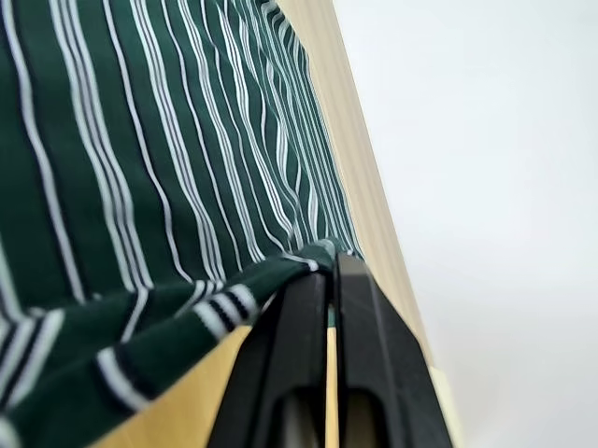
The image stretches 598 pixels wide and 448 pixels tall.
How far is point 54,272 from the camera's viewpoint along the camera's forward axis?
10.1cm

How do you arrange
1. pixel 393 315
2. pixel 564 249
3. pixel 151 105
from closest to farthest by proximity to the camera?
pixel 393 315
pixel 151 105
pixel 564 249

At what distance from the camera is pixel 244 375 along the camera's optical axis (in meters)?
0.059

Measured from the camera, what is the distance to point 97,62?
131mm

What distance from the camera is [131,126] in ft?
0.449

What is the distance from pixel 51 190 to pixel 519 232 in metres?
0.698

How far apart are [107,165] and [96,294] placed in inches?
2.18

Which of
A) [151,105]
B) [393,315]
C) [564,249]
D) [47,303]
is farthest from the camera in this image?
[564,249]

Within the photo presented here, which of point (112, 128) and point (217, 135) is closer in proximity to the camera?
point (112, 128)

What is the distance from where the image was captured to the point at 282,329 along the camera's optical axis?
63mm

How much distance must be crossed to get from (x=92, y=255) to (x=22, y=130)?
0.164 ft

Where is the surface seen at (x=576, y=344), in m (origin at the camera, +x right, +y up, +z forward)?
(0.523, -0.200, 0.534)

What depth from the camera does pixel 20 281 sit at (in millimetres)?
93

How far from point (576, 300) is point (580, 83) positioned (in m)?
0.398

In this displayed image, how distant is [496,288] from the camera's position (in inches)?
23.11

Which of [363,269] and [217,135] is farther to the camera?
[217,135]

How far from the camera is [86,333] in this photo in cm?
9.7

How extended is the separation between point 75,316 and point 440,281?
0.661 metres

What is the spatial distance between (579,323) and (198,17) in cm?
75.4

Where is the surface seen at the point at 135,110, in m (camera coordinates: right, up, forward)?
(-0.082, 0.064, 0.140)

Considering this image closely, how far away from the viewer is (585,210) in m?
0.517

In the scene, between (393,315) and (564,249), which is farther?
(564,249)

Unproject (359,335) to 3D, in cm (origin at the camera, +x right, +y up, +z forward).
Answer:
(1.2, -2.0, 6.1)
